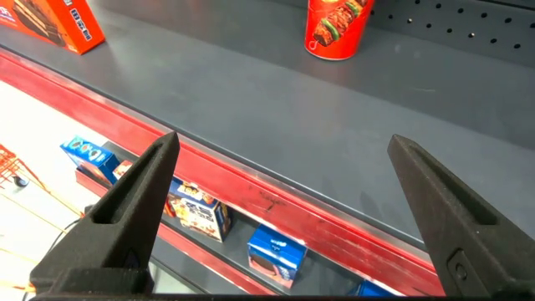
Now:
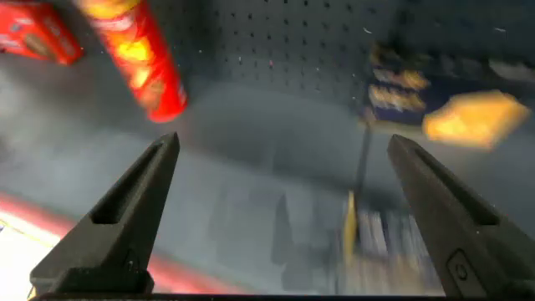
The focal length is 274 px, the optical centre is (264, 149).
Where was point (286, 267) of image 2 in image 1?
hidden
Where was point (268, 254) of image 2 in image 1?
hidden
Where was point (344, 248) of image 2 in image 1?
out of view
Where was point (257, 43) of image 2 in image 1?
out of view
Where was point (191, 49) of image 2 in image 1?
out of view
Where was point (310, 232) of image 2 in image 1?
[523, 200]
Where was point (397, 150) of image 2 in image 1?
on the gripper
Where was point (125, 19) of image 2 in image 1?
out of view
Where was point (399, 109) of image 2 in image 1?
out of view
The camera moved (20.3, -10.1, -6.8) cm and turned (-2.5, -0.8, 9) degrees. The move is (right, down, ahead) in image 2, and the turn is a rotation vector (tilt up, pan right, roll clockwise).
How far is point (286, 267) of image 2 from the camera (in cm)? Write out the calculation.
Match in image 1: hidden, so can't triangulate
Depth ~ 30.5 cm
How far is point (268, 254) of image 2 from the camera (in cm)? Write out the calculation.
Match in image 1: hidden, so can't triangulate
Depth ~ 31.3 cm
